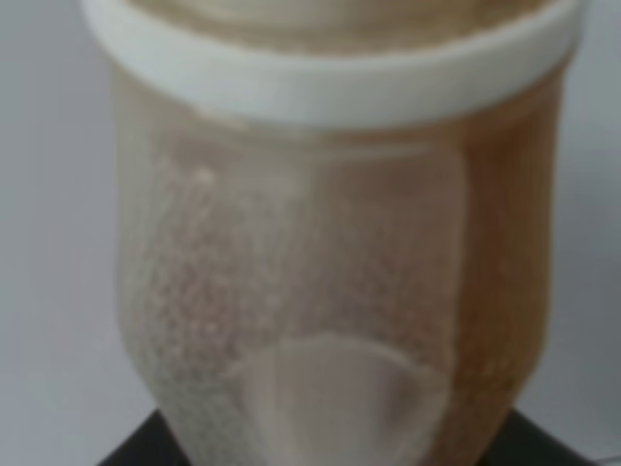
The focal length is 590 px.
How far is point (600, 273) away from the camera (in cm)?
21.1

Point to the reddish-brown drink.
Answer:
(485, 292)

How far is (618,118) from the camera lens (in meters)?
0.205

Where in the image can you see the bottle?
(330, 263)

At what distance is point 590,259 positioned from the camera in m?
0.211

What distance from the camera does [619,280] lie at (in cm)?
20.9

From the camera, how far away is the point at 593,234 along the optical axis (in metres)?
0.210
